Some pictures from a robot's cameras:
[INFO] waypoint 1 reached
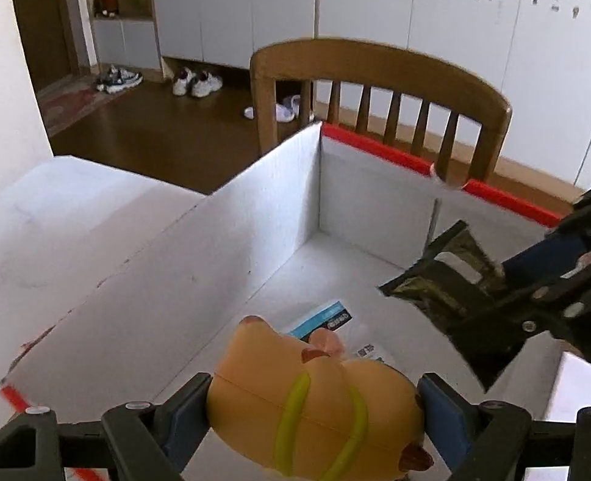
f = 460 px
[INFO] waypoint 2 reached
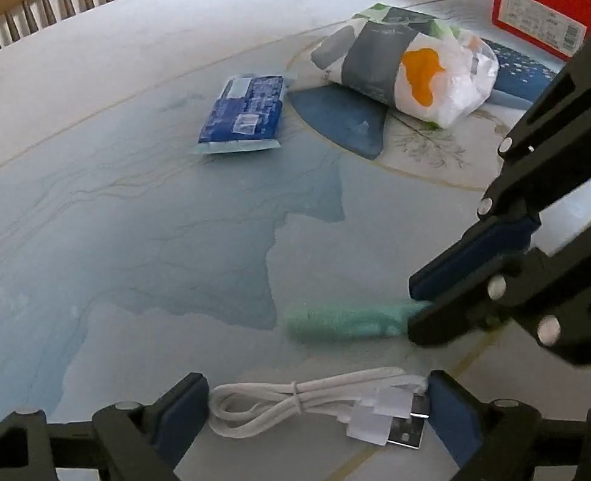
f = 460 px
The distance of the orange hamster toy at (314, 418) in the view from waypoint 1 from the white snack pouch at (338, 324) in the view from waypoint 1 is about 0.202 m.
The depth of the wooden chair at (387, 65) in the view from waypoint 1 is 0.715 m.
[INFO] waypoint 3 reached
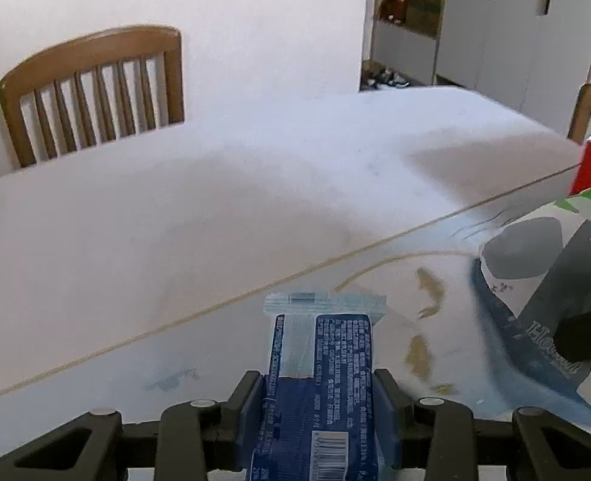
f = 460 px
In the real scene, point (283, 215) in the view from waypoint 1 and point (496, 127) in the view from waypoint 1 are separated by 0.463 m, point to point.
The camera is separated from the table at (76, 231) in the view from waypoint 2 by 0.227 m.
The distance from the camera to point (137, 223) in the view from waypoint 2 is 0.228 m.
